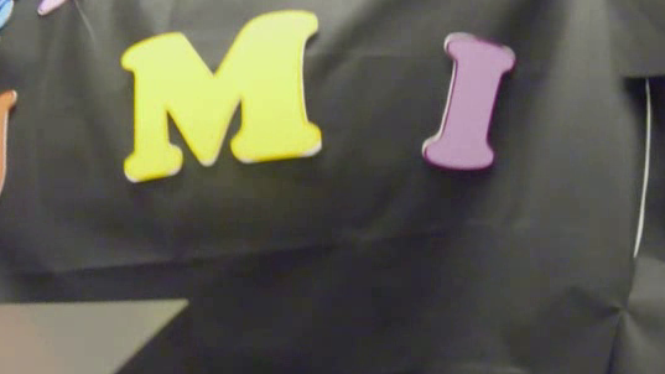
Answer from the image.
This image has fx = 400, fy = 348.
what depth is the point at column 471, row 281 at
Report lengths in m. ~0.721m
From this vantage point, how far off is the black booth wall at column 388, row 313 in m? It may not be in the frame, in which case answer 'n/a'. ~0.726m
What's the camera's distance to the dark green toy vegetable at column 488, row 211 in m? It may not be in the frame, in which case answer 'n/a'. n/a
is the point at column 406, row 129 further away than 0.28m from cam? yep
